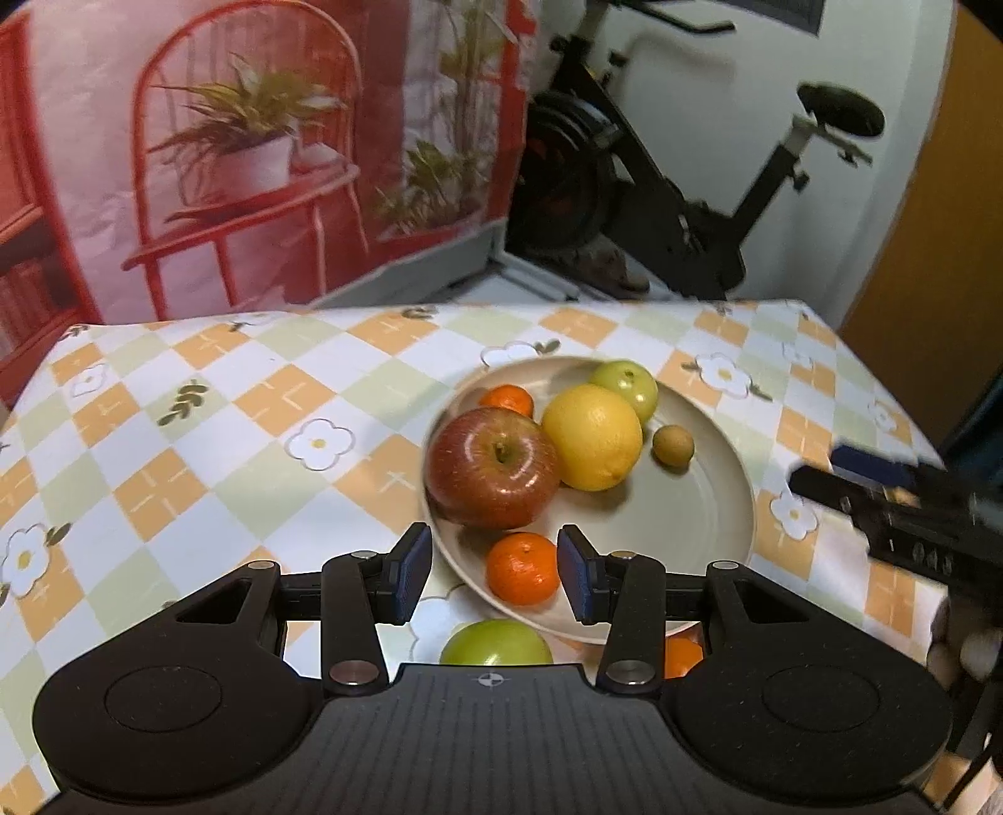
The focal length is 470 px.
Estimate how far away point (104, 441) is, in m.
0.257
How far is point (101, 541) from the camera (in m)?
0.208
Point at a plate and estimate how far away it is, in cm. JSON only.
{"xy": [691, 519], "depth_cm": 26.3}
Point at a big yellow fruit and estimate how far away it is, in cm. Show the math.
Position in the image: (593, 428)
Opposite edges: (576, 386), (614, 485)
Span in the image = √((614 - 576)² + (485 - 386)²) = 106 px
Physical span ≈ 5.7 cm
Distance from the camera = focal length · physical span / span in the image = 470 · 5.7 / 106 = 25.3 cm
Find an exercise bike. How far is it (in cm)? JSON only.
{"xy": [569, 196], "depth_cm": 116.7}
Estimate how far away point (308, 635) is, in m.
0.200
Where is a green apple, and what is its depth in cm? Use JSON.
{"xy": [489, 641], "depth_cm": 17.2}
